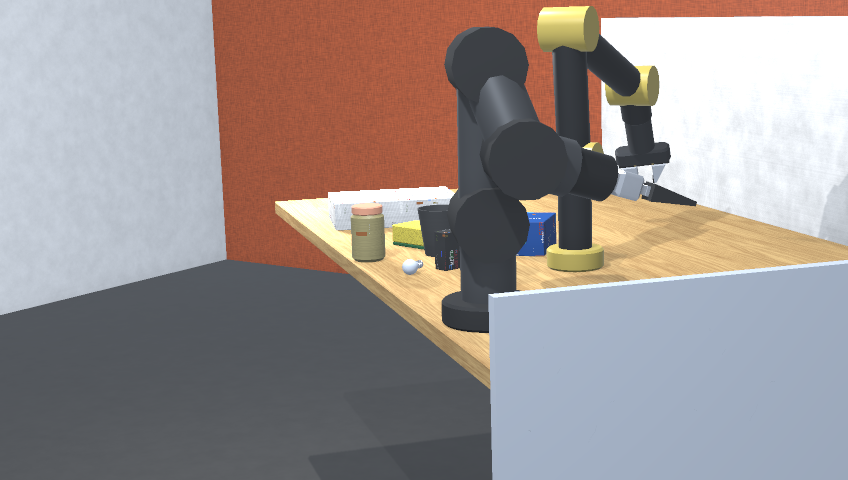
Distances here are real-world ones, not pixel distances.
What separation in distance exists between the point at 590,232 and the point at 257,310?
311.6cm

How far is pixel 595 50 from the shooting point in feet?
7.048

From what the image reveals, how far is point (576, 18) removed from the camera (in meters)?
2.060

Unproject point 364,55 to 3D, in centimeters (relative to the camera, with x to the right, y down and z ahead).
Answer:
(-25.9, -80.2, 552.8)

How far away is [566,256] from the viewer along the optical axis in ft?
7.044

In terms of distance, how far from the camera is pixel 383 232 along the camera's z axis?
229.5cm

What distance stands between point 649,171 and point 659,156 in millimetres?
603

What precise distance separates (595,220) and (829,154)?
0.519m

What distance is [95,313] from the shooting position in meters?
5.157

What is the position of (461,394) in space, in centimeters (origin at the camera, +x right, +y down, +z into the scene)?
(11.6, 47.7, 392.1)

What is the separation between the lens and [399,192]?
2.766m

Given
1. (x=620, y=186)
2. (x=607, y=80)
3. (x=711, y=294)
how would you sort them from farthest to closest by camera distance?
(x=607, y=80), (x=620, y=186), (x=711, y=294)

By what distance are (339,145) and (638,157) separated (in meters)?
3.335

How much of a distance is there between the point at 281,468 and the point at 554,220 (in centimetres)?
130.1

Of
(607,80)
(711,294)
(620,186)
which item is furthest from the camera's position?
(607,80)

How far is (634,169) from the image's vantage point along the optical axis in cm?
248.8

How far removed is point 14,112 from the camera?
16.924ft

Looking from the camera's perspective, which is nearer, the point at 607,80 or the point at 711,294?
the point at 711,294

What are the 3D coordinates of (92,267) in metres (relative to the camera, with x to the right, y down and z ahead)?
(-1.447, 0.120, 5.549)

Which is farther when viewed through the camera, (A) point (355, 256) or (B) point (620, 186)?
(A) point (355, 256)

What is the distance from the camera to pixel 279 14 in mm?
5772

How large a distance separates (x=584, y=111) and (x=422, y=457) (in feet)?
4.962
